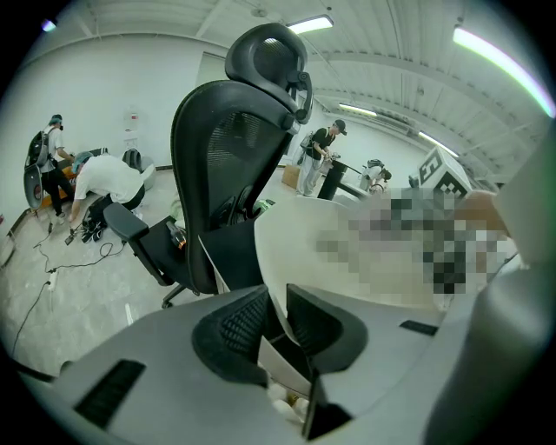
is the spot at (x=194, y=218) closer than 100 mm to the camera
True or false? Answer: False.
At what distance from the camera does the spot at (x=162, y=200) appear? Use mm. Answer: 1496 mm, roughly.
Relative to the spot at (x=289, y=320), how far back does the spot at (x=164, y=173) sit? Use mm. Answer: I'd say 1980 mm.
Estimate the camera's range to the spot at (x=259, y=282). Use mm. Answer: Depth: 193 mm.
Next: the spot at (x=279, y=228) or the spot at (x=168, y=235), which is closer to the camera? Answer: The spot at (x=279, y=228), it seems.
Give the 3D distance separating the spot at (x=289, y=320) and the spot at (x=279, y=228). Use mm. Answer: Best guess: 142 mm.
How far is it from the spot at (x=164, y=173) over to the spot at (x=259, y=282)? Use mm. Answer: It's about 3120 mm.
